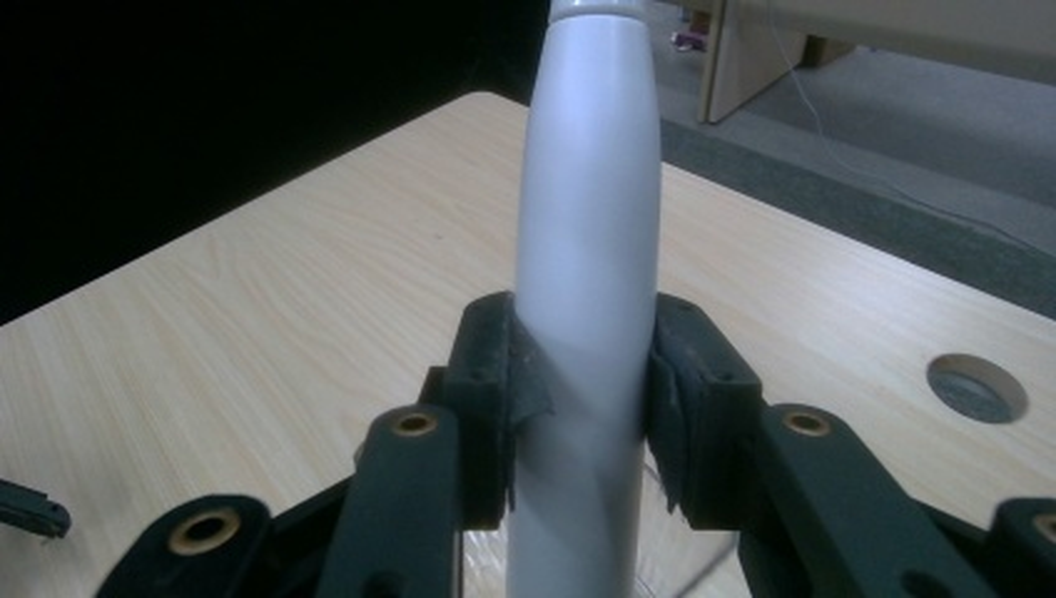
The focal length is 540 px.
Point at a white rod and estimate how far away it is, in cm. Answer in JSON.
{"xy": [589, 232], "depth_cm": 8.8}
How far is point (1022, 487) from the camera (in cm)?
27.6
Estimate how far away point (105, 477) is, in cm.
32.4
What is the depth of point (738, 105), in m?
1.756
